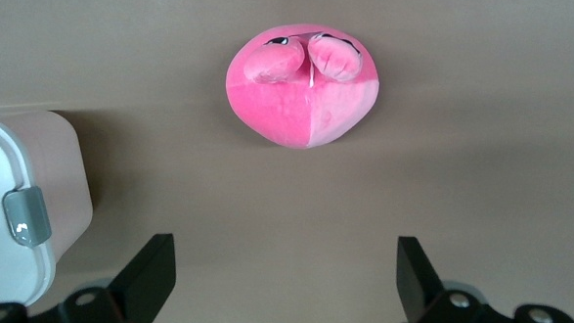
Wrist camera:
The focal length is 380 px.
Q: On the screen, to get to the toy, which vertical direction does the lid need to take?
A: up
Q: Direction to move the lid so it's aligned with the gripper (right/left, image frame)?
A: right
Q: Given that the lid won't move, must the toy go left or right to reach it?
A: left
Q: Suppose the gripper extends 0.6 m forward. Do the fingertips end up short of the point level with the lid? True or false?
A: False
